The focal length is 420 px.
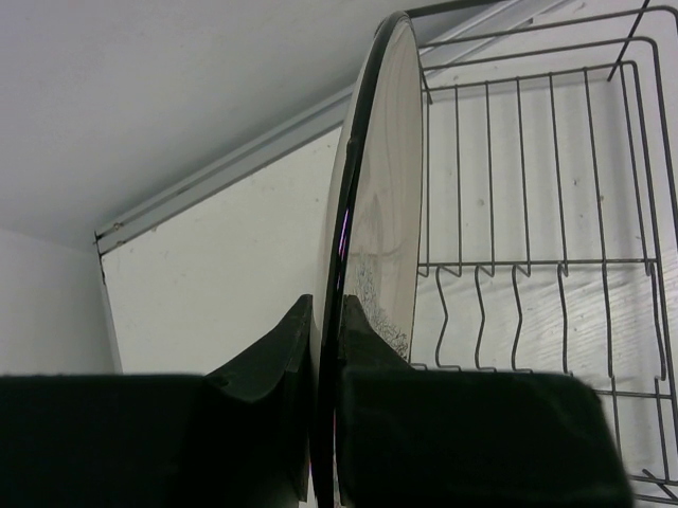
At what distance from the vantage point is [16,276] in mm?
550

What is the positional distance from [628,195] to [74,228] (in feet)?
2.285

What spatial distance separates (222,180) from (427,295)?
298mm

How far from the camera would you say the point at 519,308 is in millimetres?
378

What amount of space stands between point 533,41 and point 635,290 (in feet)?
0.898

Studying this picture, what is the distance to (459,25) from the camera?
46.6cm

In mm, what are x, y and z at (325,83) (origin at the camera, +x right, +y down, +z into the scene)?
(-20, -217, 507)

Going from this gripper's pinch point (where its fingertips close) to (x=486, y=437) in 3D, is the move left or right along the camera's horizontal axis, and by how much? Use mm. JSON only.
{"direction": "right", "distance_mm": 17}

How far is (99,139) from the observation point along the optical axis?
0.479 m

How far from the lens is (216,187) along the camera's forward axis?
52.9 cm

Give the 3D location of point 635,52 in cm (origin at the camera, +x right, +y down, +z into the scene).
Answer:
(28.5, -20.1, 39.7)

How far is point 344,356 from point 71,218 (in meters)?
0.633

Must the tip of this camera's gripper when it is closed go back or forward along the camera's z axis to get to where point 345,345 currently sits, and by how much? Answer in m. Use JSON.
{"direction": "back", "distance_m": 0.053}

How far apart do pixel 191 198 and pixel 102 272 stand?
16.2cm

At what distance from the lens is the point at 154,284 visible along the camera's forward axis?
0.517m

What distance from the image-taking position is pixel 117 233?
22.84 inches

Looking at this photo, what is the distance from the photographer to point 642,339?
346 millimetres

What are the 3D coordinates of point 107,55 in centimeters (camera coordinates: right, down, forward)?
(-22.6, -19.7, 39.4)

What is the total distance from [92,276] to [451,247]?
57.3cm

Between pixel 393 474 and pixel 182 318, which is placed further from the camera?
pixel 182 318

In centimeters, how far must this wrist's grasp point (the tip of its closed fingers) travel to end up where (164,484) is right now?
11.6

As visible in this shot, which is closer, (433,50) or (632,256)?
(632,256)

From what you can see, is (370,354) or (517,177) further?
(517,177)

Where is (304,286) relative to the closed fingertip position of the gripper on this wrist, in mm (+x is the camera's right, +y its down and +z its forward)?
(-35, 13, 303)

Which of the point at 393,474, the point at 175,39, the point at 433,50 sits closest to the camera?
the point at 393,474

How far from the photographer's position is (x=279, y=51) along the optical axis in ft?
1.489

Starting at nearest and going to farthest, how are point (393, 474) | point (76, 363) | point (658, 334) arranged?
point (393, 474) → point (658, 334) → point (76, 363)
